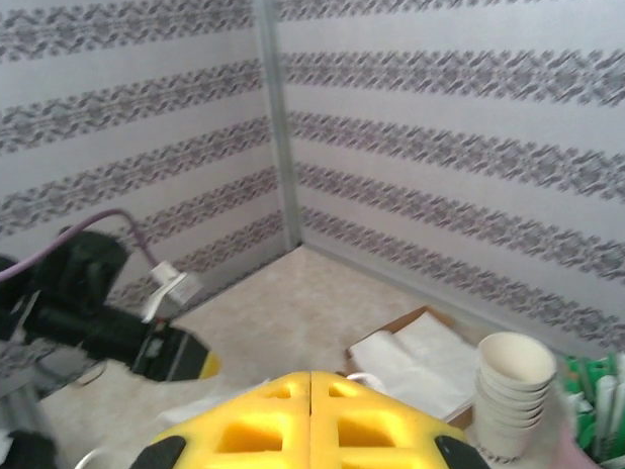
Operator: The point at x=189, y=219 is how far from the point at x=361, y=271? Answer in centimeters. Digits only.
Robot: 44.4
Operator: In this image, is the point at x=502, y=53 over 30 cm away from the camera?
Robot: yep
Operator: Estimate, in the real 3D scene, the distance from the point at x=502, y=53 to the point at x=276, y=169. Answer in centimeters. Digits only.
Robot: 62.6
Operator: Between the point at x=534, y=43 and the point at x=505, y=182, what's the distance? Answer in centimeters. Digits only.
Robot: 22.0
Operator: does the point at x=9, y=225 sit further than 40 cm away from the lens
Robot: yep
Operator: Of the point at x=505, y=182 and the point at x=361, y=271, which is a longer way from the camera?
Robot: point at x=361, y=271
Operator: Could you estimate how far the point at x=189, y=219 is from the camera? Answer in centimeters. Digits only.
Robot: 95.4
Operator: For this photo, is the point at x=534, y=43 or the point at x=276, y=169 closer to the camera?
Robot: point at x=534, y=43
